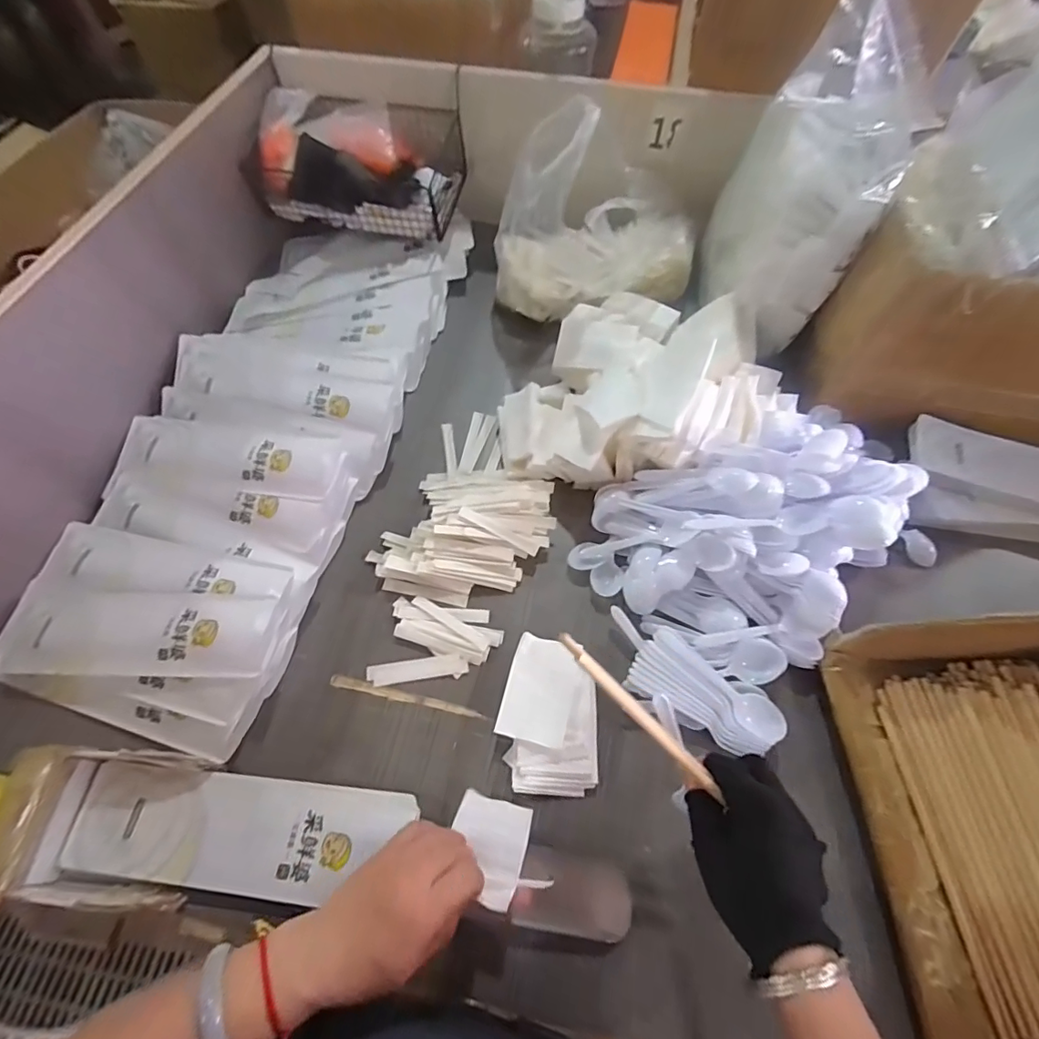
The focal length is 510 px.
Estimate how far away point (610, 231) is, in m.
0.593
